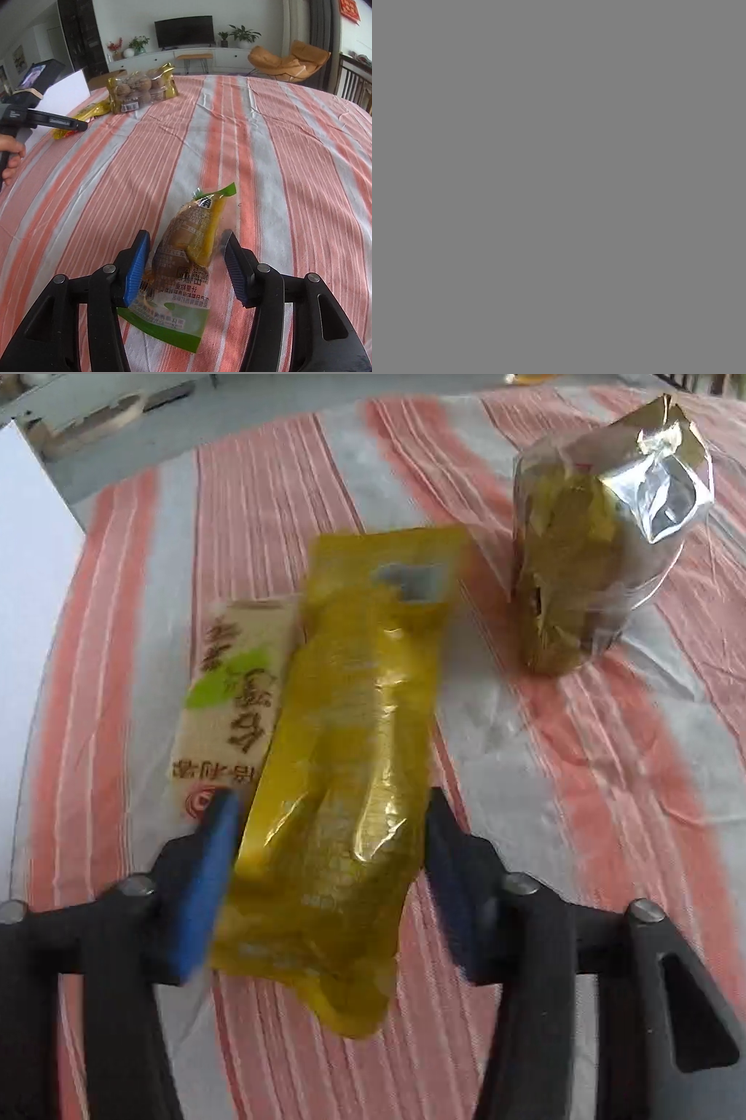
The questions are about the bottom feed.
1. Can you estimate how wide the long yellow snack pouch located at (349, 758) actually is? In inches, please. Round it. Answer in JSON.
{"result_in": 2}
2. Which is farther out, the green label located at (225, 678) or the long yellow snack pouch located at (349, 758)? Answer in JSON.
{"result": "green label"}
